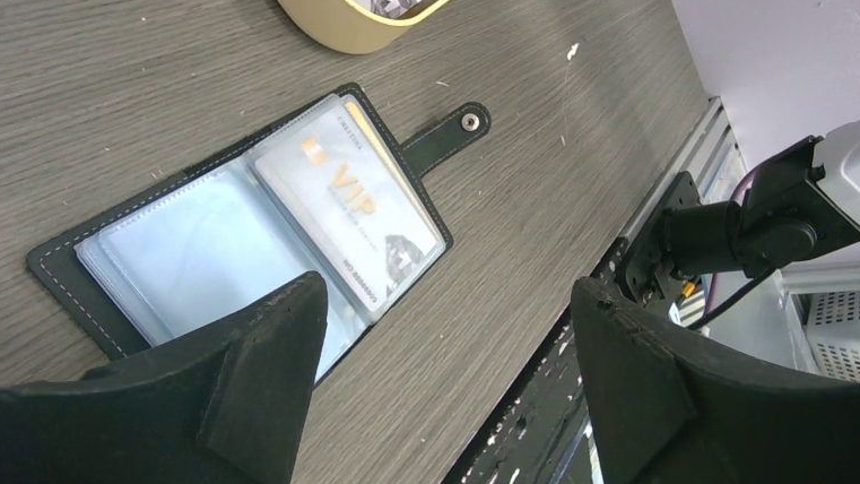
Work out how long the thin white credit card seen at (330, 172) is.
90 mm
